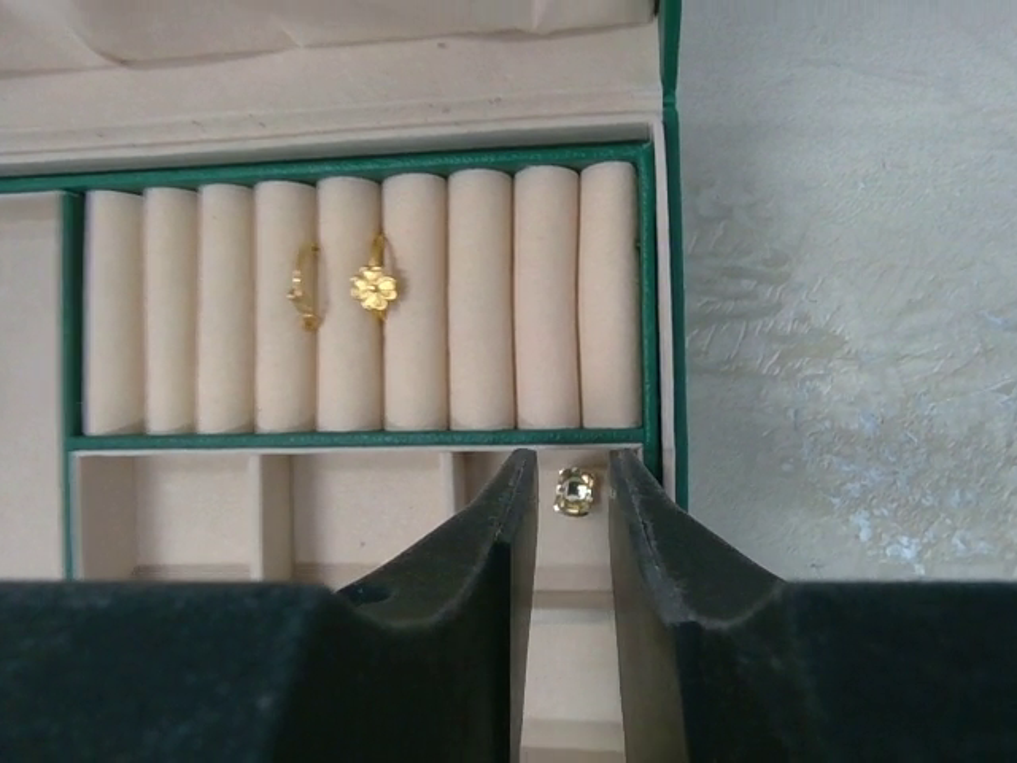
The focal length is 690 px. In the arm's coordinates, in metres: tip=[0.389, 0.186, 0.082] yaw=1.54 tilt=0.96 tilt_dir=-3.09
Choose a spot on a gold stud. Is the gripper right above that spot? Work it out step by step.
Gold stud: pixel (577, 484)
Going straight down, the gripper lands at: (577, 461)
Offset right in the picture ≈ -0.002 m
Offset up in the picture ≈ -0.006 m
Picture right, in the arm's axes = (cos(yaw), sin(yaw)) = (cos(1.54), sin(1.54)) = (0.031, 1.000)
Picture up, in the arm's axes = (-sin(yaw), cos(yaw)) = (-1.000, 0.031)
Move = offset right × picture right + offset up × picture up = -0.002 × (0.031, 1.000) + (-0.006) × (-1.000, 0.031) = (0.006, -0.002) m
Target = tip + move = (0.389, 0.186) + (0.006, -0.002) = (0.395, 0.184) m
Length of the move = √(0.006² + (-0.002)²) = 0.006 m
Lined up (within 0.02 m)? 0.006 < 0.02, so yes
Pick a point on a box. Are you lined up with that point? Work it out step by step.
Box: pixel (375, 96)
Going straight down, the gripper lands at: (577, 461)
Offset right in the picture ≈ -0.047 m
Offset up in the picture ≈ 0.087 m
Picture right, in the arm's axes = (cos(yaw), sin(yaw)) = (cos(1.54), sin(1.54)) = (0.031, 1.000)
Picture up, in the arm's axes = (-sin(yaw), cos(yaw)) = (-1.000, 0.031)
Move = offset right × picture right + offset up × picture up = -0.047 × (0.031, 1.000) + 0.087 × (-1.000, 0.031) = (-0.088, -0.044) m
Target = tip + move = (0.389, 0.186) + (-0.088, -0.044) = (0.301, 0.142) m
Length of the move = √((-0.088)² + (-0.044)²) = 0.098 m
Lined up (within 0.02 m)? 0.098 ≥ 0.02, so no
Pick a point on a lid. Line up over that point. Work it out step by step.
Lid: pixel (48, 86)
Going straight down, the gripper lands at: (577, 461)
Offset right in the picture ≈ -0.133 m
Offset up in the picture ≈ 0.094 m
Picture right, in the arm's axes = (cos(yaw), sin(yaw)) = (cos(1.54), sin(1.54)) = (0.031, 1.000)
Picture up, in the arm's axes = (-sin(yaw), cos(yaw)) = (-1.000, 0.031)
Move = offset right × picture right + offset up × picture up = -0.133 × (0.031, 1.000) + 0.094 × (-1.000, 0.031) = (-0.098, -0.130) m
Target = tip + move = (0.389, 0.186) + (-0.098, -0.130) = (0.291, 0.056) m
Length of the move = √((-0.098)² + (-0.130)²) = 0.163 m
Lined up before the move (within 0.02 m)? 0.163 ≥ 0.02, so no
